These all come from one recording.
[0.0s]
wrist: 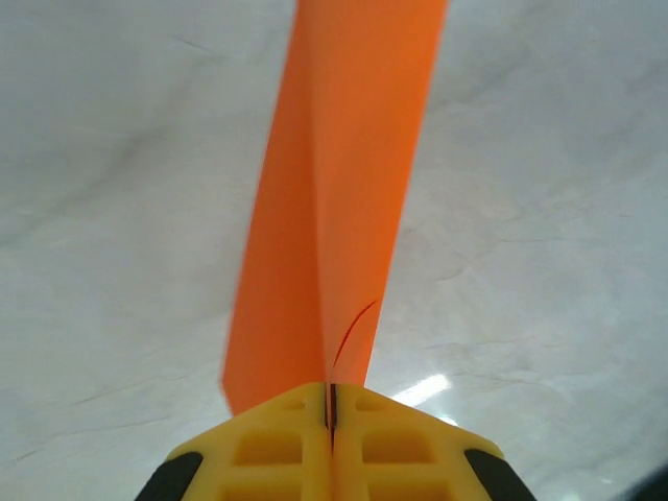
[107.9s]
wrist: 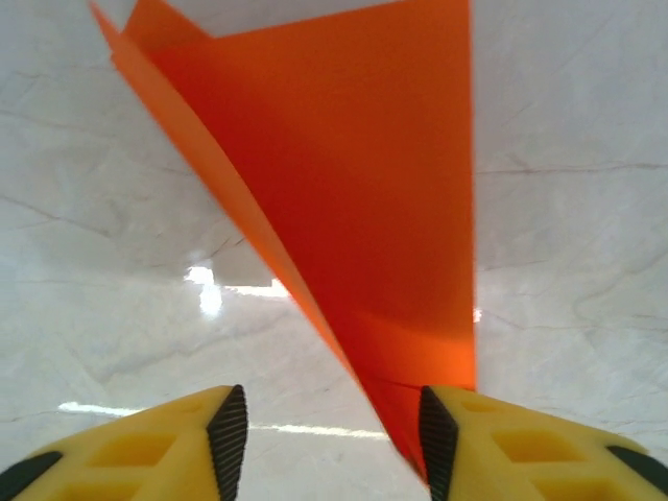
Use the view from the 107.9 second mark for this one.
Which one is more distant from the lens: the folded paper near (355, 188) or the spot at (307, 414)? the spot at (307, 414)
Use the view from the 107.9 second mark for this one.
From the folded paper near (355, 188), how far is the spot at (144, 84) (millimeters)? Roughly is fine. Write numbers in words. fifty-seven millimetres
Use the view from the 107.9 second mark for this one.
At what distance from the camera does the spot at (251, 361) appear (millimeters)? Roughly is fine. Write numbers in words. one hundred thirty millimetres
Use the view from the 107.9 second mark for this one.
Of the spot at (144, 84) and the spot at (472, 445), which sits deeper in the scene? the spot at (144, 84)
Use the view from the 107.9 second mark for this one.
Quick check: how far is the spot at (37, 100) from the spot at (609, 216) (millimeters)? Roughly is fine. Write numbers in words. one hundred fifty-three millimetres
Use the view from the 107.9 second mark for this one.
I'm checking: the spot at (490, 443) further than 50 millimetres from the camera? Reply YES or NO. YES
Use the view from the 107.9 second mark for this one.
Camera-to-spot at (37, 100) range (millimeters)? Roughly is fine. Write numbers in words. ninety-seven millimetres
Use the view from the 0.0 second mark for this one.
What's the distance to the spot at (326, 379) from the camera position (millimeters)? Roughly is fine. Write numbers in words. two hundred ninety-six millimetres
